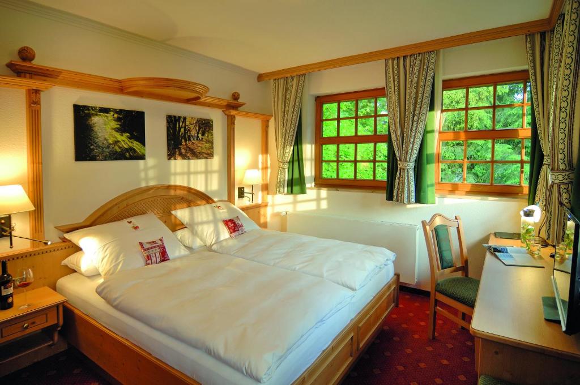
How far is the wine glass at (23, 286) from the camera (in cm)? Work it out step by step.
Opposite edges: (30, 268), (21, 307)
True size ≈ 24.9 cm
Size in pixels = √((30 - 21)² + (307 - 268)²) = 40 px
Focal length ≈ 350 px
Distance from the camera = focal length · true size / size in pixels = 350 · 24.9 / 40 = 217.9 cm
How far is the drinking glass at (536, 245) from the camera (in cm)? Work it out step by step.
Opposite edges: (537, 236), (535, 258)
True size ≈ 15.5 cm
Size in pixels = √((537 - 535)² + (258 - 236)²) = 22 px
Distance from the camera = focal length · true size / size in pixels = 350 · 15.5 / 22 = 246.6 cm
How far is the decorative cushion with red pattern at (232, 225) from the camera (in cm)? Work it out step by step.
Opposite edges: (230, 218), (238, 235)
True size ≈ 19.4 cm
Size in pixels = √((238 - 230)² + (235 - 218)²) = 19 px
Distance from the camera = focal length · true size / size in pixels = 350 · 19.4 / 19 = 357.4 cm
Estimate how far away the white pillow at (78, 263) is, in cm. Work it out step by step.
Opposite edges: (67, 257), (99, 274)
True size ≈ 26.7 cm
Size in pixels = √((99 - 67)² + (274 - 257)²) = 36 px
Distance from the camera = focal length · true size / size in pixels = 350 · 26.7 / 36 = 259.6 cm
